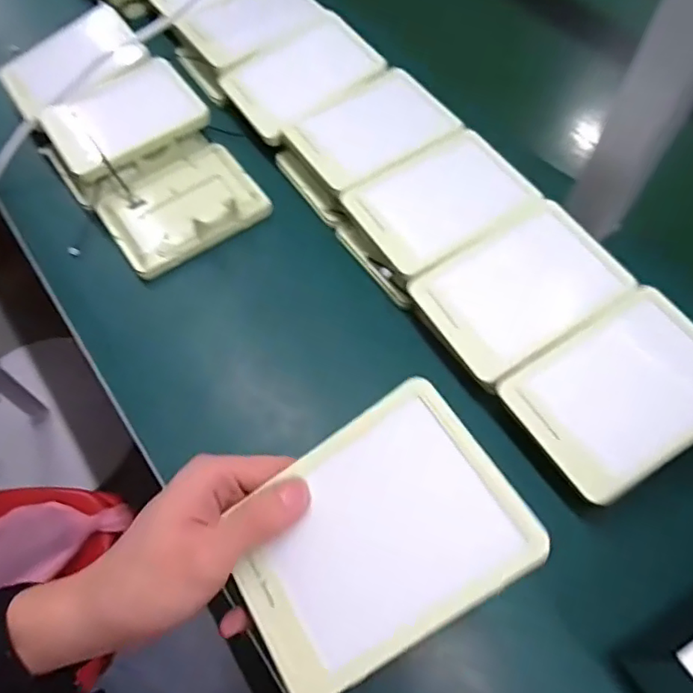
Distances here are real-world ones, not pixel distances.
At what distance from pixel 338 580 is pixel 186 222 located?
1.081 ft

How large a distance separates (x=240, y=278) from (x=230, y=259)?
0.02 metres

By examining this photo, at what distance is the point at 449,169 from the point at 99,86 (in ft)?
1.32

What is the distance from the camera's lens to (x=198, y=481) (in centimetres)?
29.1

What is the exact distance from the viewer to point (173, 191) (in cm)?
52.2

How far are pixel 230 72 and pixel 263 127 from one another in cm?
7.5

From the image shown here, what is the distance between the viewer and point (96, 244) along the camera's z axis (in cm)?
50.9

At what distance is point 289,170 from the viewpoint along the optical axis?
0.55 m

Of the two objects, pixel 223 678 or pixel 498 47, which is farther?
pixel 498 47

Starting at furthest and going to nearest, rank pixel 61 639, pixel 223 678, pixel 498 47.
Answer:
pixel 498 47, pixel 223 678, pixel 61 639

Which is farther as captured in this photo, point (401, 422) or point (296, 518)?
point (401, 422)

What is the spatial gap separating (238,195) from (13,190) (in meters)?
0.22

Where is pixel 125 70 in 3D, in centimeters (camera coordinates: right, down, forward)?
(-21.1, -26.2, 55.0)

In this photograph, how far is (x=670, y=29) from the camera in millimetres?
379

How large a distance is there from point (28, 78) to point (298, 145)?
281 millimetres

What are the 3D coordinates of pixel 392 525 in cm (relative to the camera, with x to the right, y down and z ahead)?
(2.4, 9.6, 31.1)

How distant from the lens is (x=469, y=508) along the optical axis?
12.14 inches

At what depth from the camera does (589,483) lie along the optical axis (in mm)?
384

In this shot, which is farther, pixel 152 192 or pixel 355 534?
pixel 152 192

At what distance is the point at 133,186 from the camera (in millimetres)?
524

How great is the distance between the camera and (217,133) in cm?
57.1

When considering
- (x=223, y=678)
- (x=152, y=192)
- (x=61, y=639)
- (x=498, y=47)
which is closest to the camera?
(x=61, y=639)

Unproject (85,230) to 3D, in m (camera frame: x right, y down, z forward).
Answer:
(-0.235, -0.104, 0.512)
